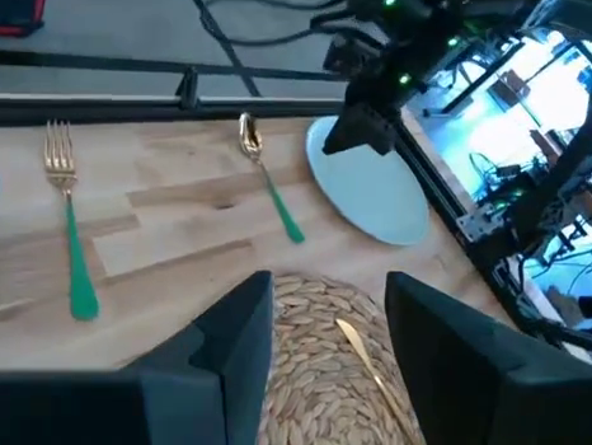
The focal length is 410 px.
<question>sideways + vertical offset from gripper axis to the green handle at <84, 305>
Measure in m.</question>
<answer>left by 0.198m, down by 0.137m</answer>
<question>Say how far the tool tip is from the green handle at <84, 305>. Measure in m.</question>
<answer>0.323m</answer>
